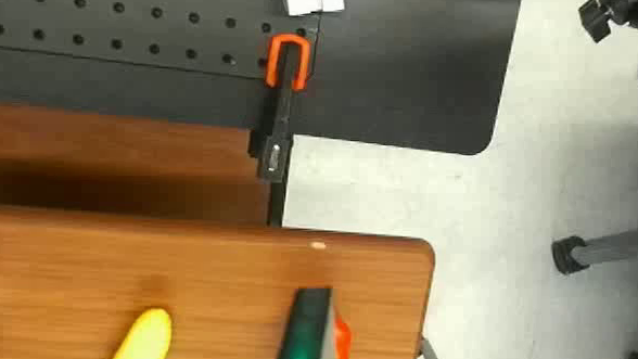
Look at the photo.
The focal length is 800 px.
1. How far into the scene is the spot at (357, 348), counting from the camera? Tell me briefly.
Somewhere near 61.6 cm.
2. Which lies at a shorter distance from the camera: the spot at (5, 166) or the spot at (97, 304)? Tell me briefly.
The spot at (97, 304) is the nearer one.
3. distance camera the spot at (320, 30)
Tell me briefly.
I'd estimate 57.6 cm.
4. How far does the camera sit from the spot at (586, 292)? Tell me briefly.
Looks like 133.8 cm.
